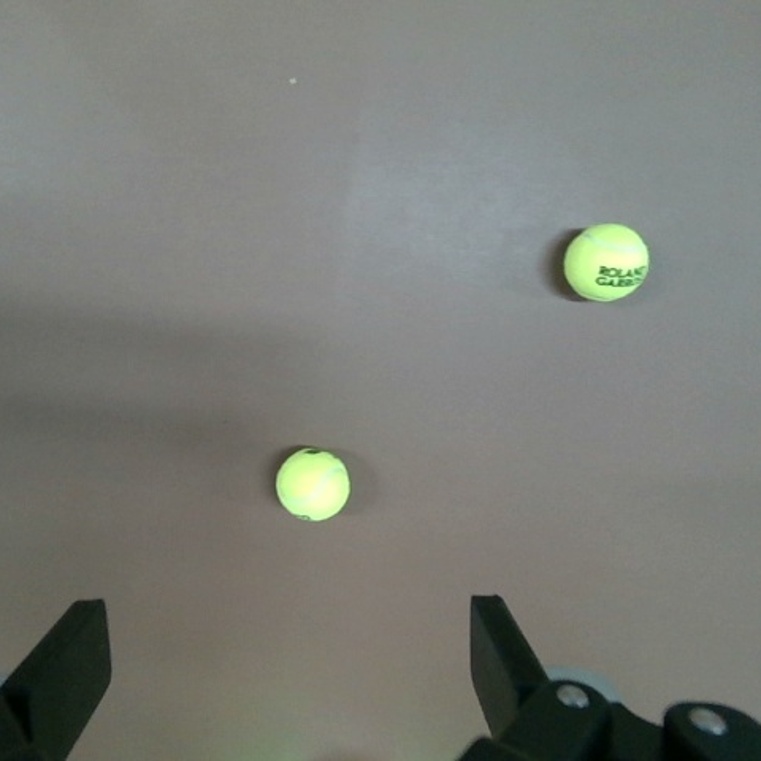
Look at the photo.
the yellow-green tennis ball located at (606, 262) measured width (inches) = 2.6
